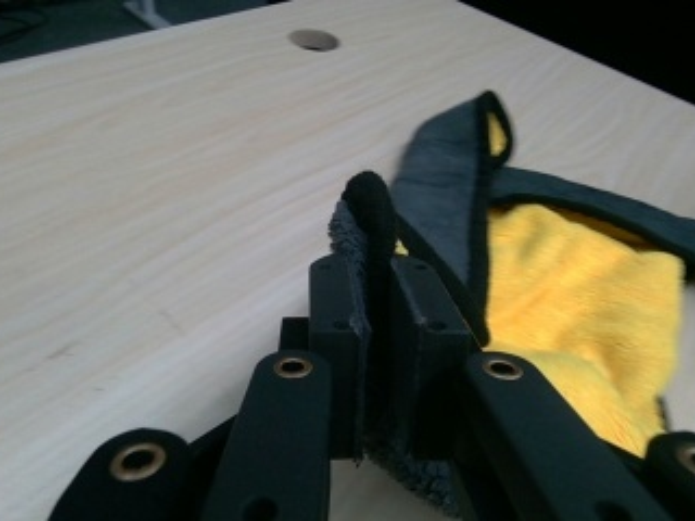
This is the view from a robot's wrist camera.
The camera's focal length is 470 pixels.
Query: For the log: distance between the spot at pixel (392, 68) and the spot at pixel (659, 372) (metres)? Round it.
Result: It's about 0.33 m.
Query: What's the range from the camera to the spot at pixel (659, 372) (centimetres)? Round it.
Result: 23 cm or so.
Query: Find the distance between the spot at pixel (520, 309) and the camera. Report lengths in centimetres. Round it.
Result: About 25 cm from the camera.
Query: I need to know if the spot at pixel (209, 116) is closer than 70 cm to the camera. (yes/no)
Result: yes
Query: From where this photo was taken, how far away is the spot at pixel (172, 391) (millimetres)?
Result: Depth: 196 mm.
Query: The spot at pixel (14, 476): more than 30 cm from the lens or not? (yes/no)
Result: no
